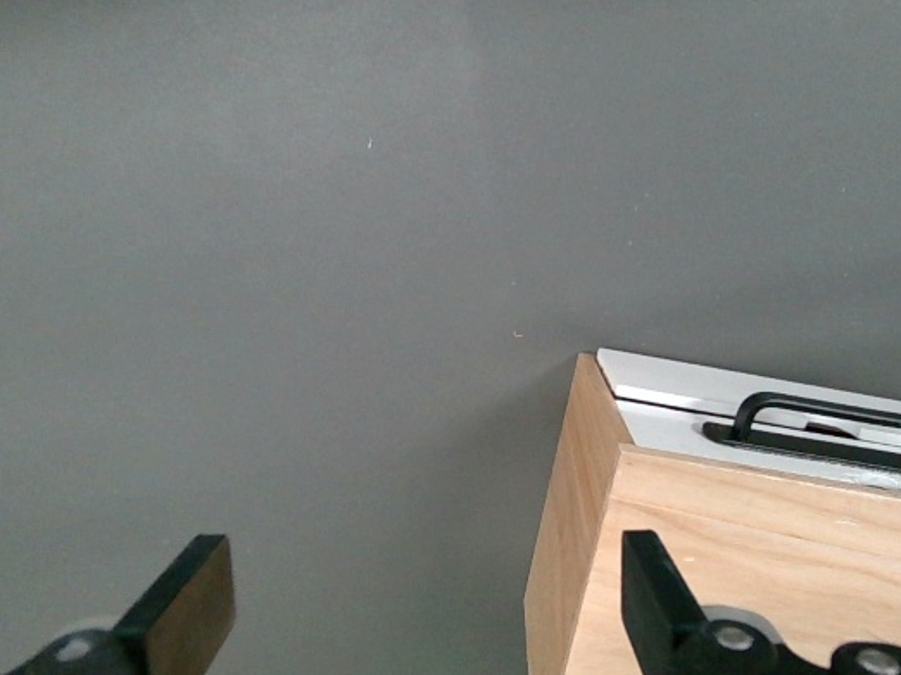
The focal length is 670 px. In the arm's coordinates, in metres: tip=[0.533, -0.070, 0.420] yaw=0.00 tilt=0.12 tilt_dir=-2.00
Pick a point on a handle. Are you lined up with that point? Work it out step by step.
Handle: pixel (860, 428)
Going straight down, the gripper lands at: (484, 295)
Error right in the image ≈ 0.265 m
Error up in the image ≈ -0.077 m
Image right, in the arm's axes = (cos(yaw), sin(yaw)) = (cos(0.00), sin(0.00)) = (1.000, 0.000)
Image up, in the arm's axes = (-sin(yaw), cos(yaw)) = (0.000, 1.000)
Move = error right × image right + error up × image up = 0.265 × (1.000, 0.000) + (-0.077) × (0.000, 1.000) = (0.265, -0.077) m
Goal = tip + move = (0.533, -0.070) + (0.265, -0.077) = (0.798, -0.147) m
Length of the move = √(0.265² + (-0.077)²) = 0.276 m
Lined up (within 0.02 m)? 0.276 ≥ 0.02, so no
